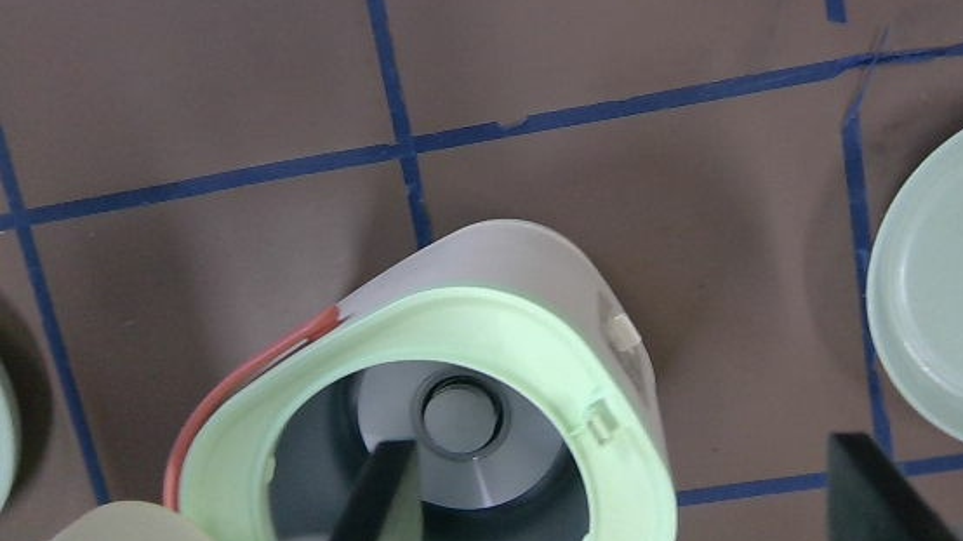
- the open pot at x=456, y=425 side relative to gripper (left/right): left
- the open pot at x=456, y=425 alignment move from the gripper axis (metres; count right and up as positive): [-0.068, -0.098]
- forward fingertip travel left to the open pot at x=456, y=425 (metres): 0.256
